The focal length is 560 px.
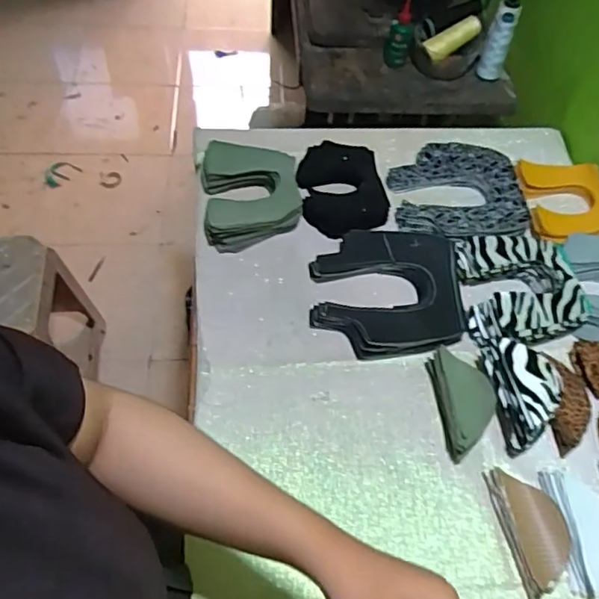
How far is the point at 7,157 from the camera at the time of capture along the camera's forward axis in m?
1.784

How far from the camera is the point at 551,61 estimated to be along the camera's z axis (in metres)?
0.981

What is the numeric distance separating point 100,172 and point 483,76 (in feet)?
4.145

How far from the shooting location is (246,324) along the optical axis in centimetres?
70.2

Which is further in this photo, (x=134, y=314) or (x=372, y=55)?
(x=134, y=314)

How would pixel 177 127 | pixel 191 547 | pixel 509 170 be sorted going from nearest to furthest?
pixel 191 547 < pixel 509 170 < pixel 177 127

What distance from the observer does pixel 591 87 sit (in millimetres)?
883

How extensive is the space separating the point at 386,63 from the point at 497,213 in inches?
16.81

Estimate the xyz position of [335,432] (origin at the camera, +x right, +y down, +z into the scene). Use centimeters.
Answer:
(4.1, 14.9, 62.5)

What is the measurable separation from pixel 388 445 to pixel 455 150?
484 mm

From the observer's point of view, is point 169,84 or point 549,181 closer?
point 549,181

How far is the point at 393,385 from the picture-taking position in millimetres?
662

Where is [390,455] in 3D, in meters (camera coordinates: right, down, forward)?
(0.100, 0.172, 0.613)

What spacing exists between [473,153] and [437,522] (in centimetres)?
55.1

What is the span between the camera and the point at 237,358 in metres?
0.671

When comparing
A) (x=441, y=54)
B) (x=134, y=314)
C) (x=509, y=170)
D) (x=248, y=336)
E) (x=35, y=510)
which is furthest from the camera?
(x=134, y=314)

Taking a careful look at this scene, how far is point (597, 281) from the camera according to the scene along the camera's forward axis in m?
0.766

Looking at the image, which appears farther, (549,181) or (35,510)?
(549,181)

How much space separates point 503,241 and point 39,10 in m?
2.383

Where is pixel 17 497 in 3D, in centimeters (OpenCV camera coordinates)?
(-11.9, 8.3, 23.5)

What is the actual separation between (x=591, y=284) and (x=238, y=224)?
49.1 cm

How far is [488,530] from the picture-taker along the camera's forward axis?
575 mm

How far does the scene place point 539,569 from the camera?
544 millimetres
